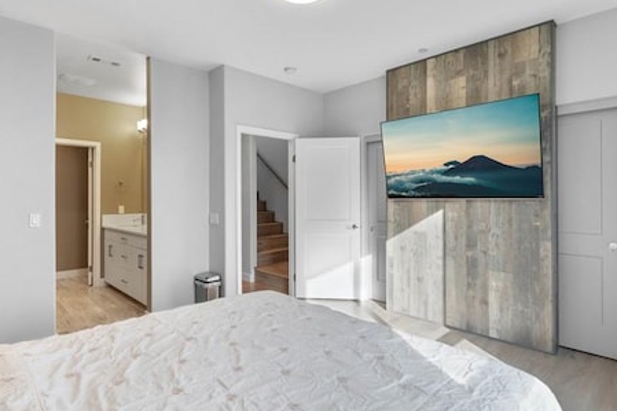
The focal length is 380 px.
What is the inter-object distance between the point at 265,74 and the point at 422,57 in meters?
1.64

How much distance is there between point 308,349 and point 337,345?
0.13 m

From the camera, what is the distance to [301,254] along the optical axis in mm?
4554

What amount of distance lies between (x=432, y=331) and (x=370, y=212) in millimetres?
1536

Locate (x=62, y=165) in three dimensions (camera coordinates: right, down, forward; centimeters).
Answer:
(-354, -58, 539)

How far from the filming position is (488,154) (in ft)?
10.8

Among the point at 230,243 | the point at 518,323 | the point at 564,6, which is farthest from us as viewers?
the point at 230,243

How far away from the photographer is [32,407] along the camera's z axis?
1.19 metres

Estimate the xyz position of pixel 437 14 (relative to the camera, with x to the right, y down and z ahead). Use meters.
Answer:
(0.96, -1.43, 2.81)

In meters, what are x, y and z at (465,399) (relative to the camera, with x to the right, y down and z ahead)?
(0.51, 0.63, 1.28)

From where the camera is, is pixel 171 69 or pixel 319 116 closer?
pixel 171 69

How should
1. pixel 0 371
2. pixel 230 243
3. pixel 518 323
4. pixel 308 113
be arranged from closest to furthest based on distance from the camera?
pixel 0 371, pixel 518 323, pixel 230 243, pixel 308 113

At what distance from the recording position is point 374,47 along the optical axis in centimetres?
343

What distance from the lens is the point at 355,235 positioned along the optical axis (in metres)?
4.52

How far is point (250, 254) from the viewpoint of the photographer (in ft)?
19.0

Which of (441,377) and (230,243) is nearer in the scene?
(441,377)

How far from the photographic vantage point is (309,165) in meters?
4.53

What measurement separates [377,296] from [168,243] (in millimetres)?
2434

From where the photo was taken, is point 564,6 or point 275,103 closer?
point 564,6

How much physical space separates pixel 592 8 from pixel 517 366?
105 inches

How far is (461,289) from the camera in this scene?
3569 millimetres

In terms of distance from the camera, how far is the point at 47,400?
123cm

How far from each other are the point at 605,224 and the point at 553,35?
153cm
